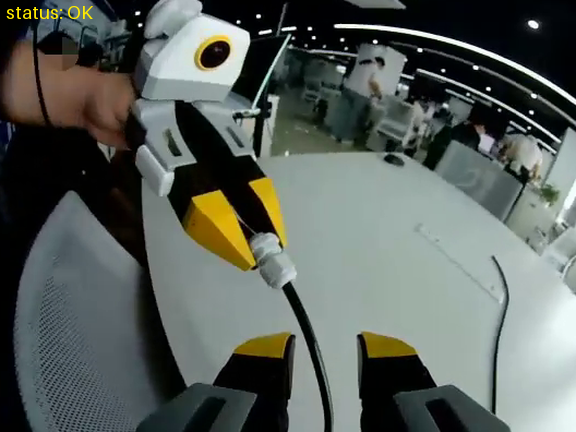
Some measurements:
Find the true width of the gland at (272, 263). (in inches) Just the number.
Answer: 0.7
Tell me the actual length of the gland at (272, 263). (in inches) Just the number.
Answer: 1.2
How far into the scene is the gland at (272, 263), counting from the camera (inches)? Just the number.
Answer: 4.7
